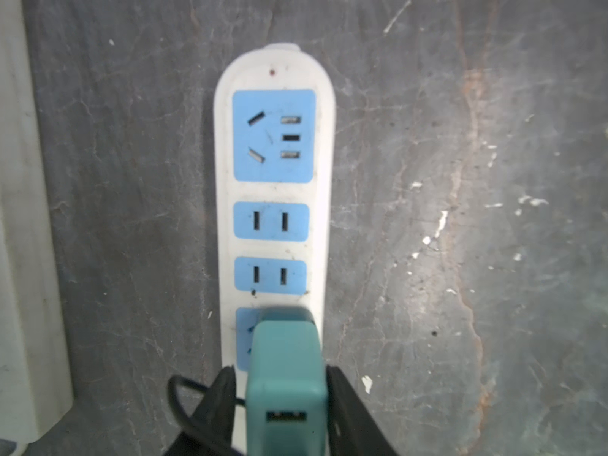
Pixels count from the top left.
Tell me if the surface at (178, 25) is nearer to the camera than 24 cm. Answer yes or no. yes
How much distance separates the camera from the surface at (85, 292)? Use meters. 0.156
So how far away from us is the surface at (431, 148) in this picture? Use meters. 0.131
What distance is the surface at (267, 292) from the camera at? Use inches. 4.7
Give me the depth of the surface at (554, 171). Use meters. 0.131
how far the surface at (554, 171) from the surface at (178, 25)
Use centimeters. 19.4
